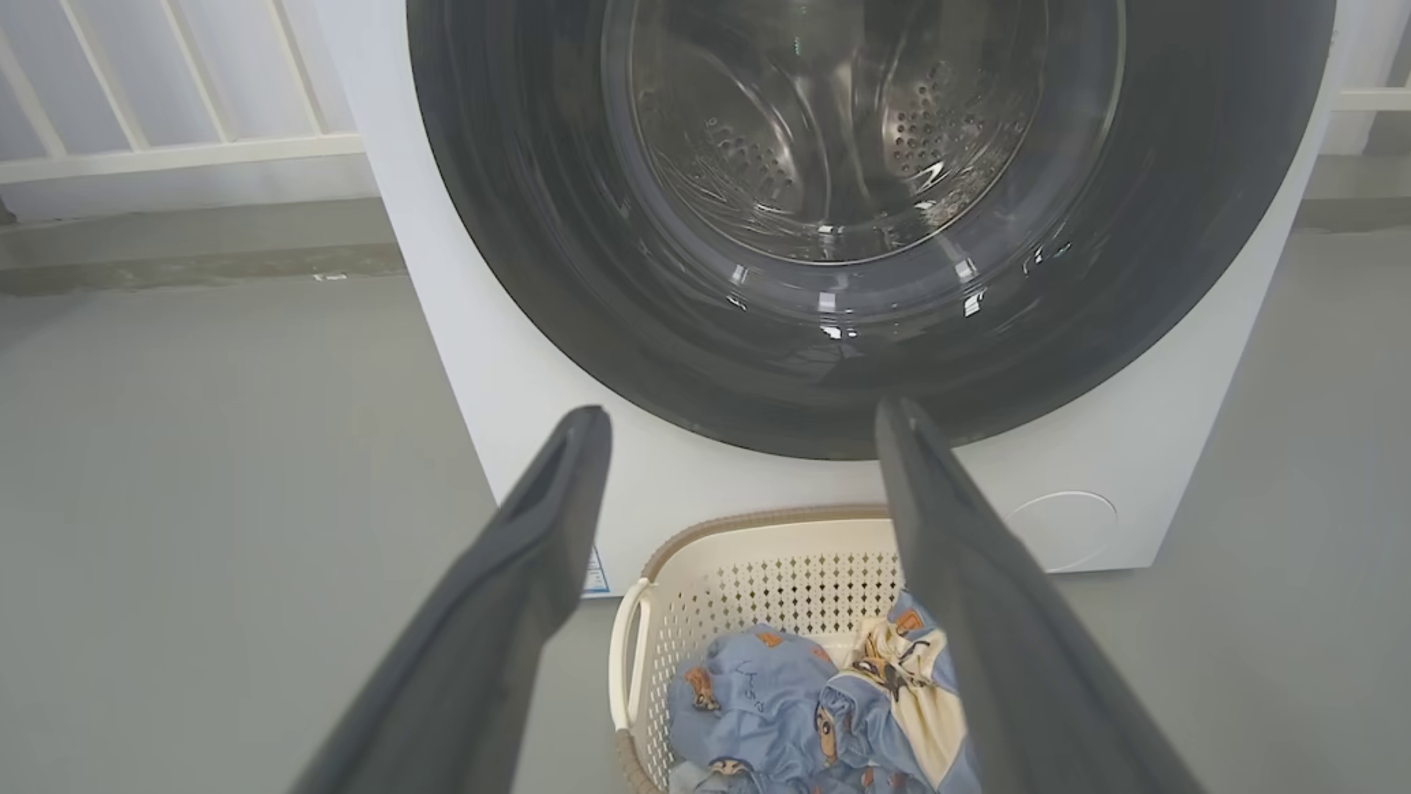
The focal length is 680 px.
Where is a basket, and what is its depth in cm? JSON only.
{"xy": [796, 570], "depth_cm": 56.8}
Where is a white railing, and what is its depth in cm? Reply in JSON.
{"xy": [232, 143], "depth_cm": 112.7}
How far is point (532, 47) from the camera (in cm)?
36.1
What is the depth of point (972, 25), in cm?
41.3
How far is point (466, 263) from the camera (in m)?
0.441
